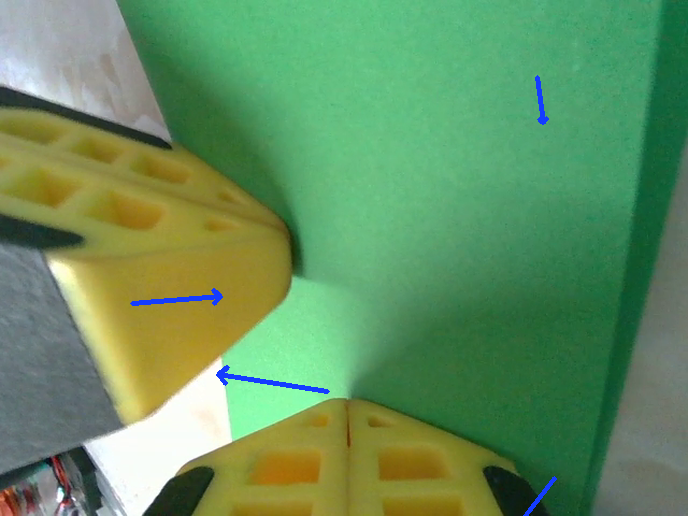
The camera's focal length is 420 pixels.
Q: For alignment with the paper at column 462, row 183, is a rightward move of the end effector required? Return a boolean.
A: true
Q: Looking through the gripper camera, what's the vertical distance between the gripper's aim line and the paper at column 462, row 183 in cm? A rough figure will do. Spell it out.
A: up by six centimetres
